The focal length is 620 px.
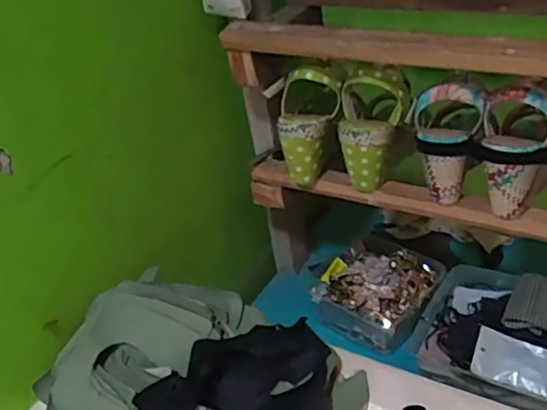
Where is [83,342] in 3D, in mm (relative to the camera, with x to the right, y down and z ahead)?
(-210, 153, 692)

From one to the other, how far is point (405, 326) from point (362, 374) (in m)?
0.185

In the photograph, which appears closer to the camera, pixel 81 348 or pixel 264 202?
pixel 81 348

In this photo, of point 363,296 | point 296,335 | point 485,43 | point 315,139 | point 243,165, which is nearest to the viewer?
point 485,43

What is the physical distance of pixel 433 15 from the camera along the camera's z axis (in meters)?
0.785

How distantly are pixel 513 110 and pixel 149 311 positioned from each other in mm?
509

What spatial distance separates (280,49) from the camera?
0.732m

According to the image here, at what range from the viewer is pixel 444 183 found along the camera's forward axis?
697 millimetres

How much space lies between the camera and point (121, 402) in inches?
24.61

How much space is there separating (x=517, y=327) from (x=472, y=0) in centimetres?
40.4

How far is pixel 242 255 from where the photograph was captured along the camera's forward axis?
102.9cm

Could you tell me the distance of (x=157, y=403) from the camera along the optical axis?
2.014ft

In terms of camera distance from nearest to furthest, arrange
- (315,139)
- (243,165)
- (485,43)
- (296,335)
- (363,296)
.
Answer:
(485,43), (296,335), (315,139), (363,296), (243,165)

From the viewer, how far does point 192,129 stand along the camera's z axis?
910 mm

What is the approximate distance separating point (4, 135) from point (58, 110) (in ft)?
0.225

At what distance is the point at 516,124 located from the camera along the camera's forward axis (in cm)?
79.9

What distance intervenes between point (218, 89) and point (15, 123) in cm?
31.3

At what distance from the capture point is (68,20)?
66.9 cm

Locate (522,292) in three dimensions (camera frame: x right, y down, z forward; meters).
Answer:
(0.346, 0.122, 0.846)

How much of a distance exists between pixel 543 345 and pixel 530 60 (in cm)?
36.0

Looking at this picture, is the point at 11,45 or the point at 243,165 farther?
the point at 243,165

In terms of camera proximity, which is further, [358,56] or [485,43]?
[358,56]

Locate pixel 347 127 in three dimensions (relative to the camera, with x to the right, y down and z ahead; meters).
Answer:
(0.086, -0.090, 0.718)
